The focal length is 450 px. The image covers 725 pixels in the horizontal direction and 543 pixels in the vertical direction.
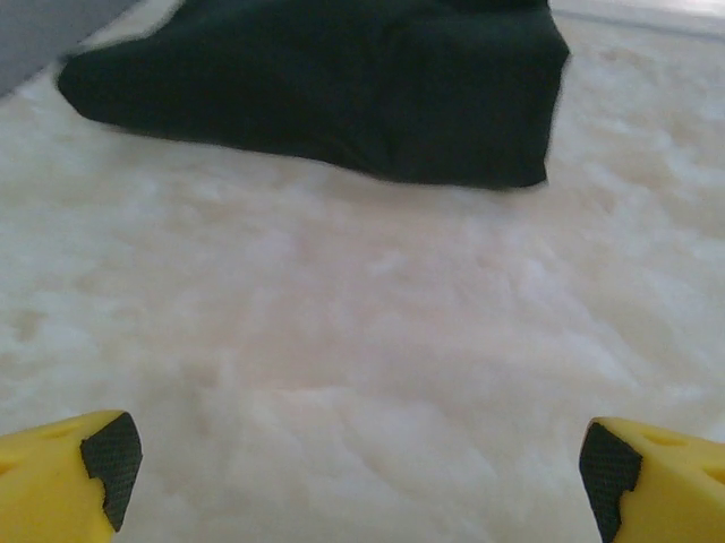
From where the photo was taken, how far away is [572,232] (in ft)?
0.674

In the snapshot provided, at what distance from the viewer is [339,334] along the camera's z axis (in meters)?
0.163

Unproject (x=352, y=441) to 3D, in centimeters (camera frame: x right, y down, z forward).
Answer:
(-0.1, 5.2, 13.9)

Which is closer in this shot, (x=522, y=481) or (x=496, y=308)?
(x=522, y=481)

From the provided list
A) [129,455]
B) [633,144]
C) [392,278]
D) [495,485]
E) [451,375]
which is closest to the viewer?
[129,455]

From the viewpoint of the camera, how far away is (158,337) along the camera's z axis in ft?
0.520

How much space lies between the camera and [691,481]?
65 mm

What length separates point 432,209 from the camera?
0.688 ft

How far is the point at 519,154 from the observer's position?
0.203m

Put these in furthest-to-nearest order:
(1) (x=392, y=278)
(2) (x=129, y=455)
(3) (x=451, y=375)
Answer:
1. (1) (x=392, y=278)
2. (3) (x=451, y=375)
3. (2) (x=129, y=455)

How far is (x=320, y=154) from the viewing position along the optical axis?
0.728 ft

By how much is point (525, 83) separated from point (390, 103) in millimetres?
58

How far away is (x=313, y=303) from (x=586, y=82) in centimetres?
26.1

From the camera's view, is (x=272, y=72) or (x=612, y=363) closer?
(x=612, y=363)

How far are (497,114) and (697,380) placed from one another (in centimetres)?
13.0

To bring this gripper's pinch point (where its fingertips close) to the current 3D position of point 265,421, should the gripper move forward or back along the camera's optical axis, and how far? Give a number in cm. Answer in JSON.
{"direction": "forward", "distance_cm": 4.8}

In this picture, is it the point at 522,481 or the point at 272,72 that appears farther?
the point at 272,72

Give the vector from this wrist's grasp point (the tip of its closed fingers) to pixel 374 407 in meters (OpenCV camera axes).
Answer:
(0.006, 0.009, 0.053)

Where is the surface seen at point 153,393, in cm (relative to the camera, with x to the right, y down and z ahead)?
(-6.6, 3.9, 14.5)

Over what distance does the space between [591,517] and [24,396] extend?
0.179m

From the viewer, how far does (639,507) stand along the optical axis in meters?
0.076

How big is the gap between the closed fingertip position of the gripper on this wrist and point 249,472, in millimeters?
55

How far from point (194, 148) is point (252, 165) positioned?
3.4 cm

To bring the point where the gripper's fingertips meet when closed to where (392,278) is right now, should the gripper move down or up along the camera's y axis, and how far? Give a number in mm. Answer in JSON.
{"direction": "up", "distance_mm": 33}

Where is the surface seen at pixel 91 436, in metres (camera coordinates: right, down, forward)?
(-0.047, 0.029, 0.079)

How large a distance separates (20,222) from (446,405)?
191mm

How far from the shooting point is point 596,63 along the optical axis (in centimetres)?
32.2
